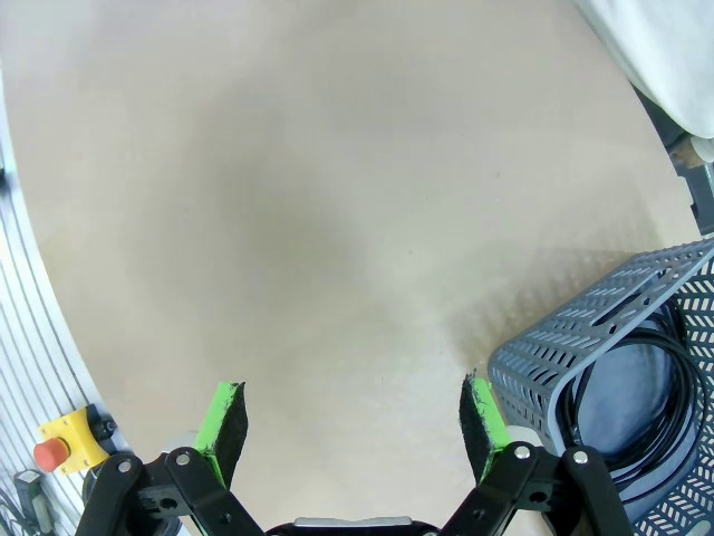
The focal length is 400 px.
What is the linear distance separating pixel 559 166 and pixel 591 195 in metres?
0.041

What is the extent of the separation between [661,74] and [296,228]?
0.392 m

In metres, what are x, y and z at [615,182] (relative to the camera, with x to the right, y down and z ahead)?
(0.242, -0.088, 0.316)

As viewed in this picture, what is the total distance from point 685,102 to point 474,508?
44.1cm

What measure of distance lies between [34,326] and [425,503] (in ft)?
1.769

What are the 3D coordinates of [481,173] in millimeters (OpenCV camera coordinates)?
(102, -84, 311)

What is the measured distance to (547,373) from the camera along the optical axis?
0.209 m

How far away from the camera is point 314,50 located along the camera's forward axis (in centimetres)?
30.6

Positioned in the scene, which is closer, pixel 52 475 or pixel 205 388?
pixel 205 388

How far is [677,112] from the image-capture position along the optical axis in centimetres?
29.4

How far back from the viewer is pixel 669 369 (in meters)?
0.312

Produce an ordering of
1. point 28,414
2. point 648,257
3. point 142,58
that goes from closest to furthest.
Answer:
point 648,257 → point 142,58 → point 28,414

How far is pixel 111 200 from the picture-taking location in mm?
299

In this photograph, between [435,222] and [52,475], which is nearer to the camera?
[435,222]

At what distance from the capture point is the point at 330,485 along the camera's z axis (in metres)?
0.304

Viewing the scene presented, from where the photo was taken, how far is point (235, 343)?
0.303m

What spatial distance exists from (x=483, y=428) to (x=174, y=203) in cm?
28.8

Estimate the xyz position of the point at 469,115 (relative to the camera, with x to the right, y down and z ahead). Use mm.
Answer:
(94, -135, 311)

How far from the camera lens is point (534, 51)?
0.314m

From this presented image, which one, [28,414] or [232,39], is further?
[28,414]

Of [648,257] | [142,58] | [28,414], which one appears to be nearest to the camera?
[648,257]

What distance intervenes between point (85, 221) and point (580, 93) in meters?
0.470

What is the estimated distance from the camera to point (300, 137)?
0.306m
